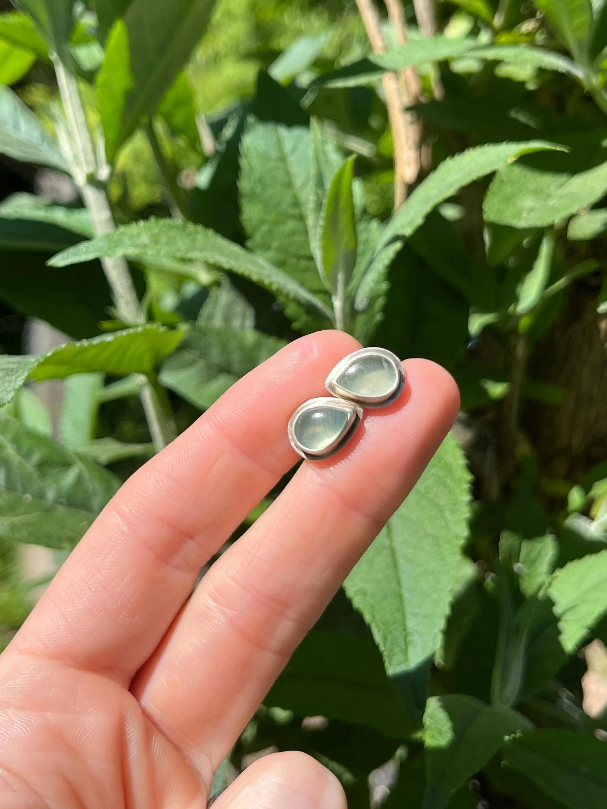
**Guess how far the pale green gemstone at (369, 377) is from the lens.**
156 mm.

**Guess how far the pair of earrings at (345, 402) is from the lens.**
160 mm.

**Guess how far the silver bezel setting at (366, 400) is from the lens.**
157 mm.

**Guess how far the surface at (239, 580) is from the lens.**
171 mm.

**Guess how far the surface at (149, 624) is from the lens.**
175 mm.

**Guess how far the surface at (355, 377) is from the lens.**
157 mm.

